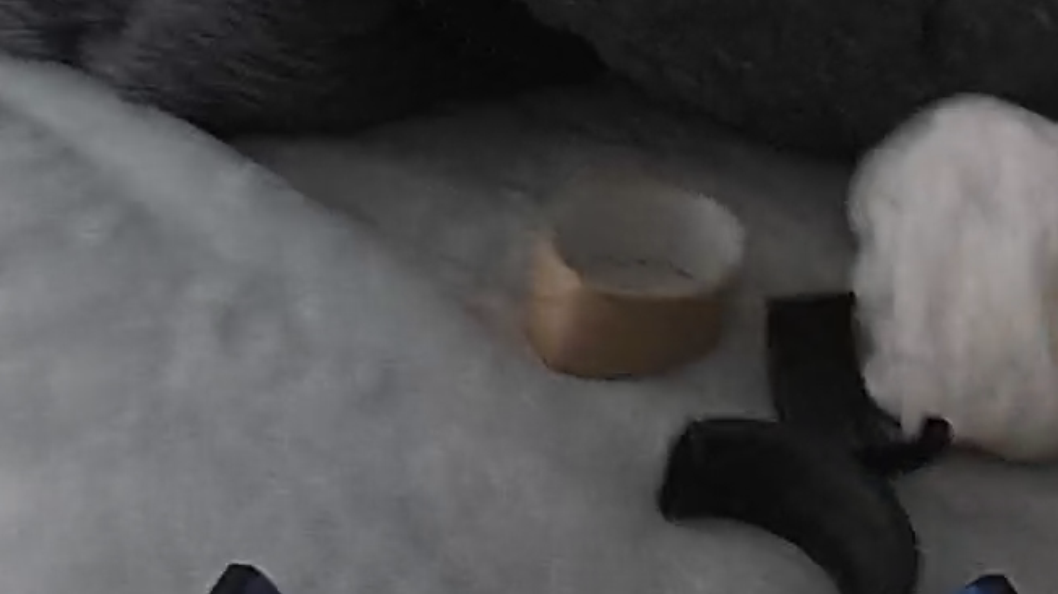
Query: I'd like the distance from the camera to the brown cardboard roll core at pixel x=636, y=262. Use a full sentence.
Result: Looking through the camera, the brown cardboard roll core at pixel x=636, y=262 is about 21.0 cm away.
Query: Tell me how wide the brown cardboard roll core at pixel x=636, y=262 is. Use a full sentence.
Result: To grasp the brown cardboard roll core at pixel x=636, y=262, the gripper must open about 4.1 cm.
